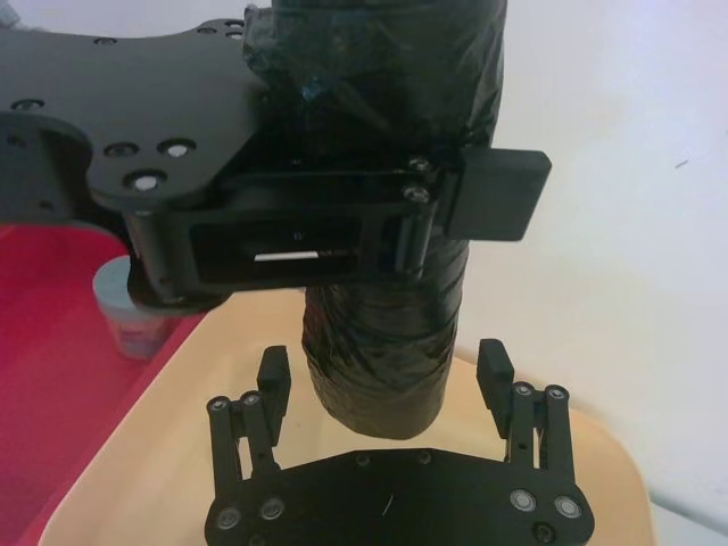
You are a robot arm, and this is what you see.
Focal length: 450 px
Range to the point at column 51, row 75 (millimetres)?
98 millimetres
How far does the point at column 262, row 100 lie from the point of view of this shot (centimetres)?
10.1 centimetres
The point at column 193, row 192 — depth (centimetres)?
7.5 centimetres
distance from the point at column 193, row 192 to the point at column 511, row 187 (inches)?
2.3 inches
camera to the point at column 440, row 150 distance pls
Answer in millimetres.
86 millimetres
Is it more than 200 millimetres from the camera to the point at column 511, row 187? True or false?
False
